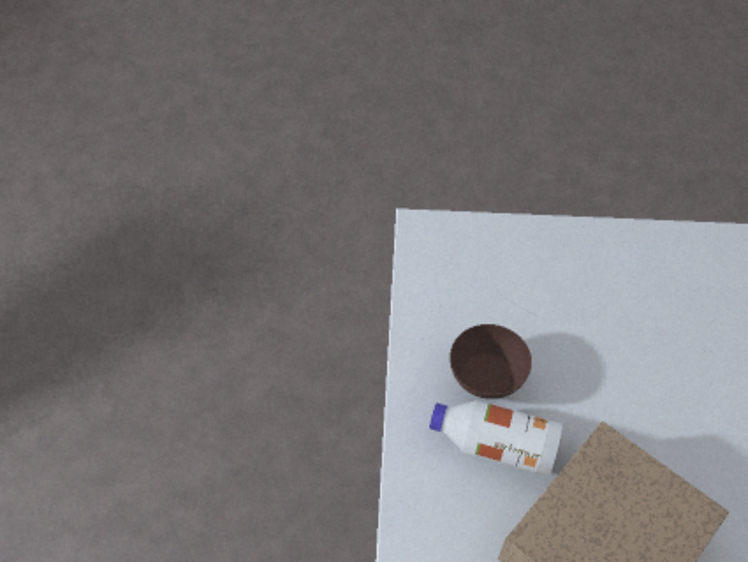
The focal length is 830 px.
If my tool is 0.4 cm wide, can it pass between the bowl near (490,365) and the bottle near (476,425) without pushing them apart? yes
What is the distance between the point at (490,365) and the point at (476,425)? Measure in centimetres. 11.7
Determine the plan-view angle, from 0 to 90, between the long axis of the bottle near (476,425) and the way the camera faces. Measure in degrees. 72
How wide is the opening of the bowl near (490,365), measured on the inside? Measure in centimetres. 9.1
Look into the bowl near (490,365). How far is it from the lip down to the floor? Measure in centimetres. 3.7
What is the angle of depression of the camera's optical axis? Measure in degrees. 54
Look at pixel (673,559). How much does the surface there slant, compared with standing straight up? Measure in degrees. 90
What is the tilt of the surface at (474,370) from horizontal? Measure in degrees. 1
